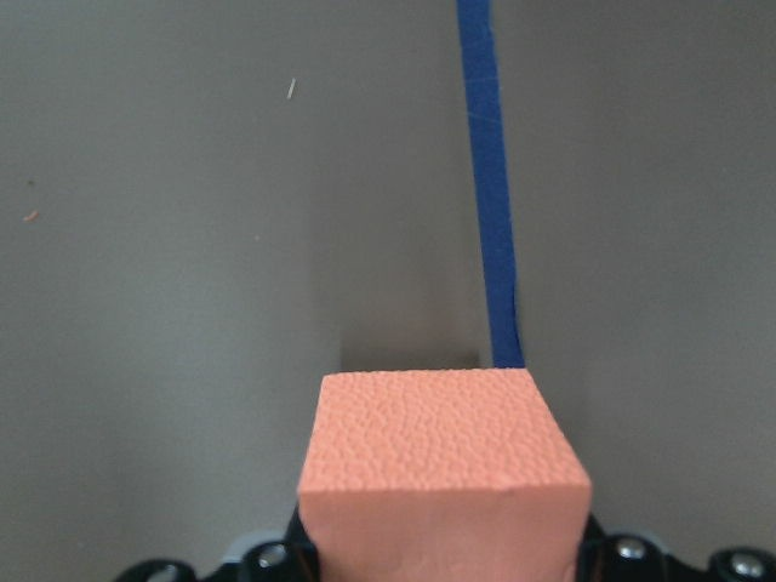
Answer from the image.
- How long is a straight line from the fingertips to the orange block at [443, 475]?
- 0.051 m.
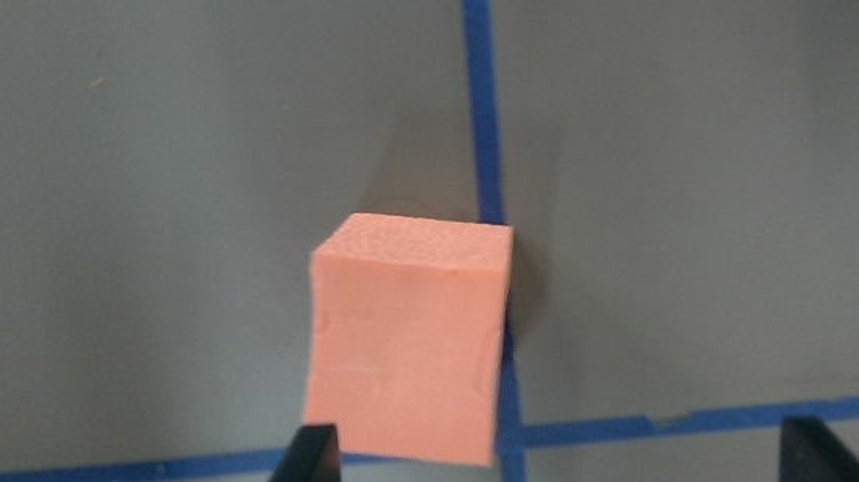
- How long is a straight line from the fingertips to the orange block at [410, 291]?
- 0.070 m.
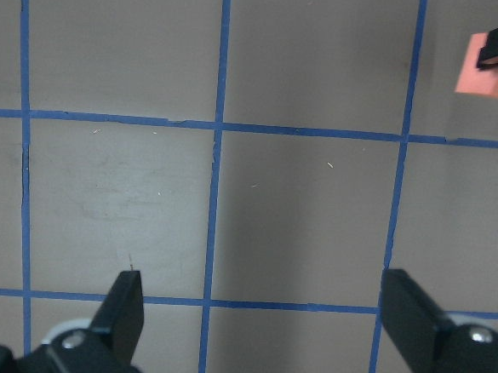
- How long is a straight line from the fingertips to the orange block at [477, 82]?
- 0.323 m.
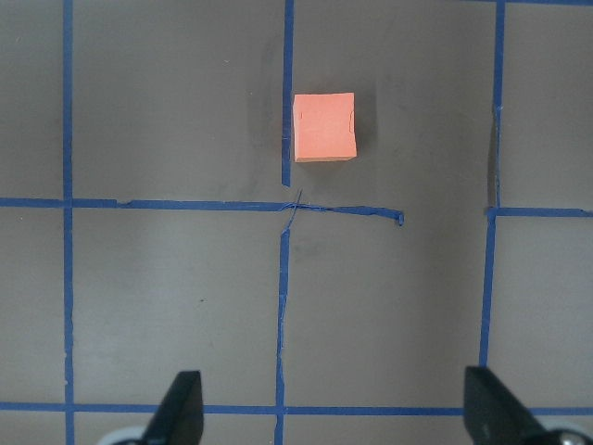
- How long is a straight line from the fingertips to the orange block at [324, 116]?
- 0.314 m.
